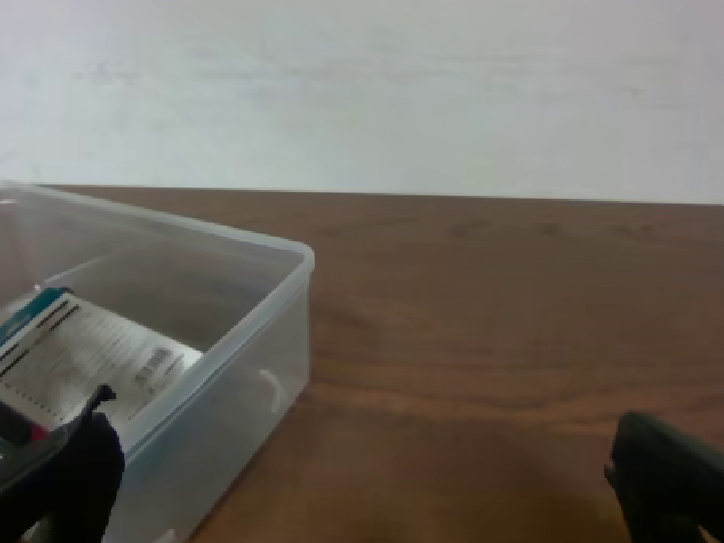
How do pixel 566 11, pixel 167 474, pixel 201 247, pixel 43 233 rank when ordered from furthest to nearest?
pixel 566 11 > pixel 43 233 > pixel 201 247 > pixel 167 474

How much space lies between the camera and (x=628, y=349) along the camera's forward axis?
0.370m

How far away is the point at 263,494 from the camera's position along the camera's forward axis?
278 mm

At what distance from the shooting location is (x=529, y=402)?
328 mm

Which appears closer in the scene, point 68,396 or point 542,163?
point 68,396

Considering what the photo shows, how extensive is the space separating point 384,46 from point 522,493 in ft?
1.455

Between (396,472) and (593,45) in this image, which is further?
(593,45)

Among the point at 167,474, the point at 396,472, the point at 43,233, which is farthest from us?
the point at 43,233

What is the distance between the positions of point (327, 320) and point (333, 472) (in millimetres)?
142

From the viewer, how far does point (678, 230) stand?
52.4 centimetres

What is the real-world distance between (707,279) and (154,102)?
0.604 meters

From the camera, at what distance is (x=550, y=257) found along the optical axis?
485mm

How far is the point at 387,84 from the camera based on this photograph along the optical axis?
1.819ft

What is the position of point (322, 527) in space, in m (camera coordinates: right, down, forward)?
(-0.020, 0.130, 0.261)

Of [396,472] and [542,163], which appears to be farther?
[542,163]

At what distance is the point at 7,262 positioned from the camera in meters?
0.449

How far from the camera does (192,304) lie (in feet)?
1.308

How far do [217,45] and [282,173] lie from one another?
158mm

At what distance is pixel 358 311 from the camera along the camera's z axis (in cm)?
42.1

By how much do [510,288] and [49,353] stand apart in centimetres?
34.7

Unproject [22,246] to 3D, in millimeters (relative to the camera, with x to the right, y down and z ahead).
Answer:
(-302, -23, 454)

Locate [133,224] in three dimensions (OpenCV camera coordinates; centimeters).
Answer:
(-17.0, -3.5, 38.1)

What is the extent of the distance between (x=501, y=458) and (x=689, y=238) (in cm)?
35.5
